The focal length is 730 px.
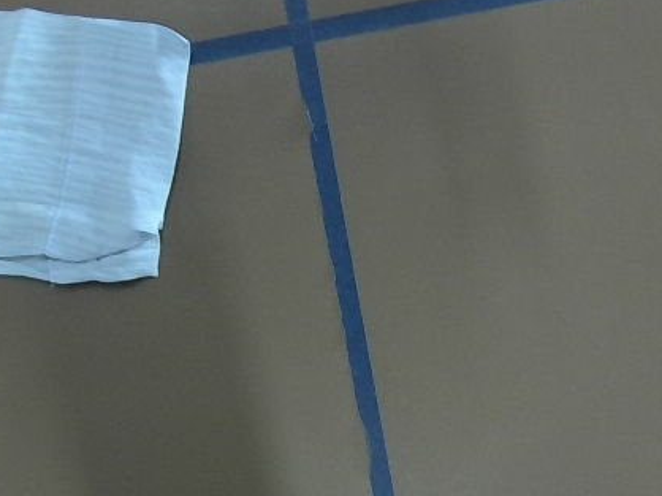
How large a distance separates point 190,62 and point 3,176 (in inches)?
3.97

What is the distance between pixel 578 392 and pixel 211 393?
0.174 metres

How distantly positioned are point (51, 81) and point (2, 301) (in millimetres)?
105

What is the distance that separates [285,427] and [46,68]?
20.0 cm

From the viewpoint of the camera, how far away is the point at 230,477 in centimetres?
34.2

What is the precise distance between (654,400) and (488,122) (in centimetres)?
15.2

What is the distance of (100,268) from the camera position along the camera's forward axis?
34.4 centimetres

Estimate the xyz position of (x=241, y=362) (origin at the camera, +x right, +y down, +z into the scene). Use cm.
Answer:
(-4.2, 5.4, 34.5)

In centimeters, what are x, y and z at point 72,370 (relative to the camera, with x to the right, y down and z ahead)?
(-12.2, 5.8, 34.9)

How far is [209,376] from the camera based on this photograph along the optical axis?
0.346m

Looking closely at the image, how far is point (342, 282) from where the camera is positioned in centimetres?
34.5

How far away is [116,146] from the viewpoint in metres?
0.345

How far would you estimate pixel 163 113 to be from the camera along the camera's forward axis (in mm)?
346

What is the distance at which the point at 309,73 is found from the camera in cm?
34.6

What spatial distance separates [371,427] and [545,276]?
4.28 inches

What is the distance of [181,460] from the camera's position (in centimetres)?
34.4

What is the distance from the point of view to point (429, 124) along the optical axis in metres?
0.343

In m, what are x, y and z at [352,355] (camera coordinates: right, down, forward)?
(0.010, 0.051, 0.343)
